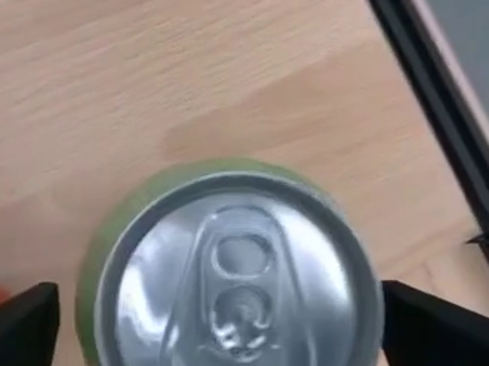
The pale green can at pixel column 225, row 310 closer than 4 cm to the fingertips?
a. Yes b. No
a
